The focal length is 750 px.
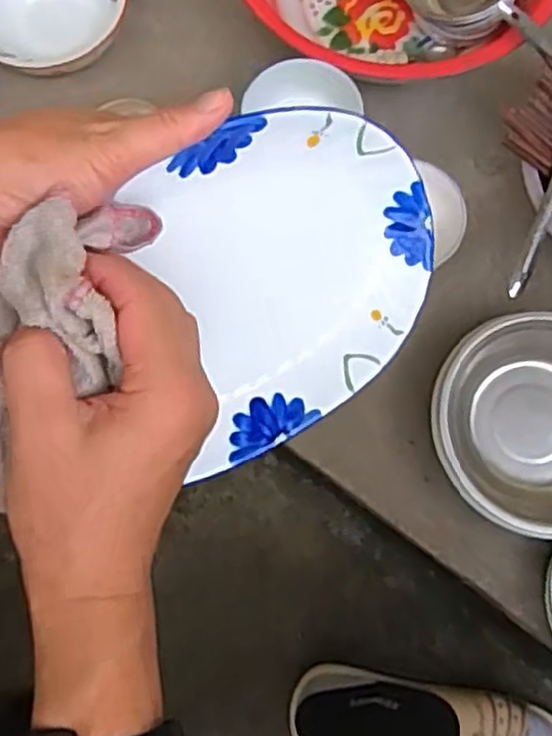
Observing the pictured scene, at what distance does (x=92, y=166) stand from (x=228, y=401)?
0.168 meters

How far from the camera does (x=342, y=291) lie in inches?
18.41

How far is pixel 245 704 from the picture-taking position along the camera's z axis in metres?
0.792

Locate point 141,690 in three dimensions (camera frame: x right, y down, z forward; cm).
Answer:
(-4.9, 11.8, 30.3)

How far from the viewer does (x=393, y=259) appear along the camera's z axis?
47.3 cm

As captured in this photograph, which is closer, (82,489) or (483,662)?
(82,489)

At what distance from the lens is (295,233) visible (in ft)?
1.461

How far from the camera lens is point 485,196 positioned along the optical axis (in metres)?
0.810

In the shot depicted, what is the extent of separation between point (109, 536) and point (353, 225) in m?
0.246

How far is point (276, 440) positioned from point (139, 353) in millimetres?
159

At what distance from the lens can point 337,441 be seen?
29.78 inches

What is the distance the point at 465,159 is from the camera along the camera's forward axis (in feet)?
2.698

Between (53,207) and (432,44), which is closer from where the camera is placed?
(53,207)

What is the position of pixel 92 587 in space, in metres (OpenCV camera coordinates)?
(-0.069, 0.081, 0.302)

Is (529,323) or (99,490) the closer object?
(99,490)

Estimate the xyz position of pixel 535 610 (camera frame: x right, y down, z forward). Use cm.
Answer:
(24.1, 21.8, 72.3)

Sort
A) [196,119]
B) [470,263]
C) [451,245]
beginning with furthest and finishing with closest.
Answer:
[470,263] → [451,245] → [196,119]

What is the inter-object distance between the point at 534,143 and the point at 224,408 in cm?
45.9

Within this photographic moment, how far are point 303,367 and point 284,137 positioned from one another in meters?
0.139

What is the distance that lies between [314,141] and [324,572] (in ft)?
1.723

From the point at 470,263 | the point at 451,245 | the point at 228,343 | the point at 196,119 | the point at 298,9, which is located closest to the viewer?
the point at 196,119

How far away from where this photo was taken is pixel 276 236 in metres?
0.442

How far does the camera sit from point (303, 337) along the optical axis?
463 millimetres
